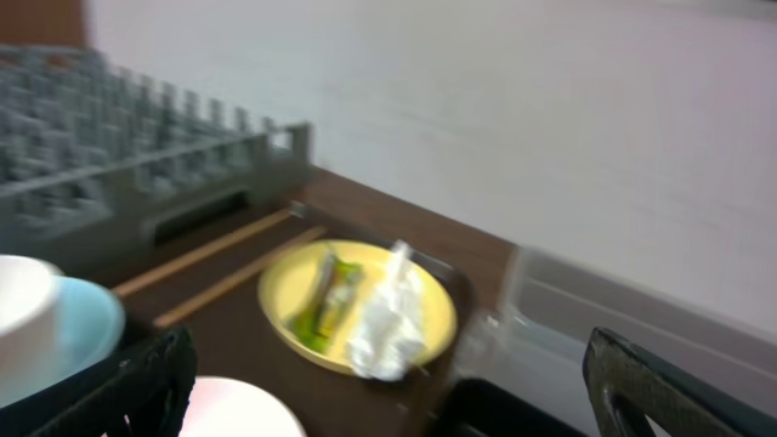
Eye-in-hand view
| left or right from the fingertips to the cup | left |
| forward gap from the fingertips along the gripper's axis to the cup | 11 cm |
